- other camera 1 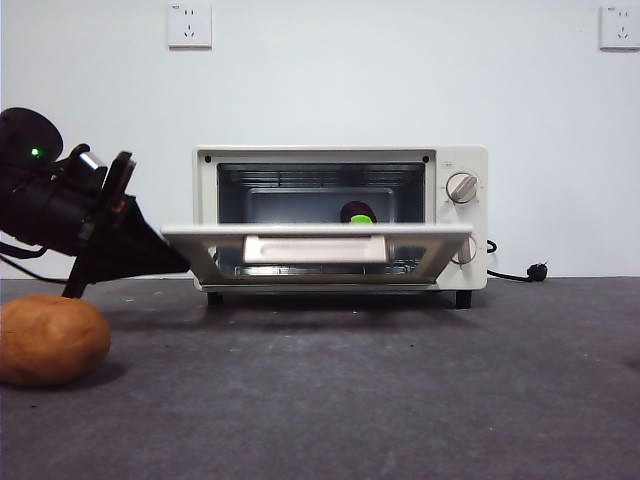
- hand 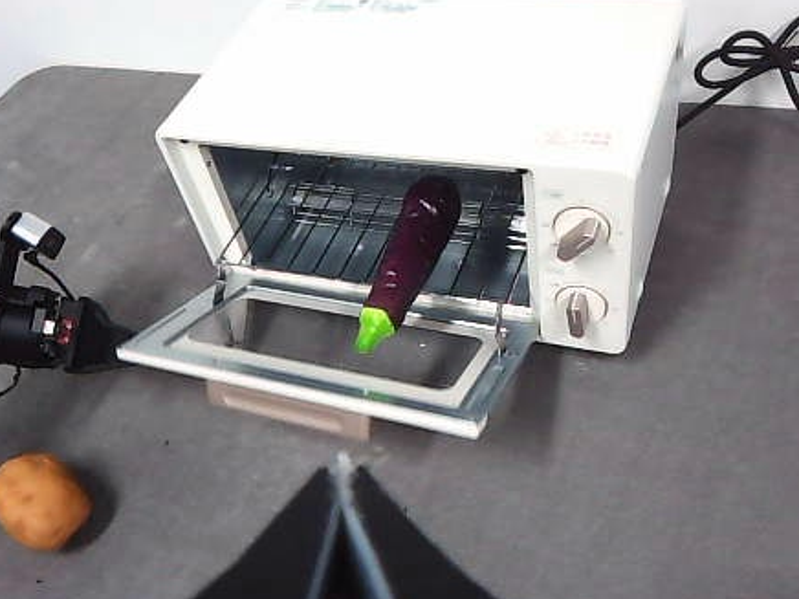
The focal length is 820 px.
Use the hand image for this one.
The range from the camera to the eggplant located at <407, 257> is 0.608 m.
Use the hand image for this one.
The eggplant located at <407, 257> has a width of 0.038 m.
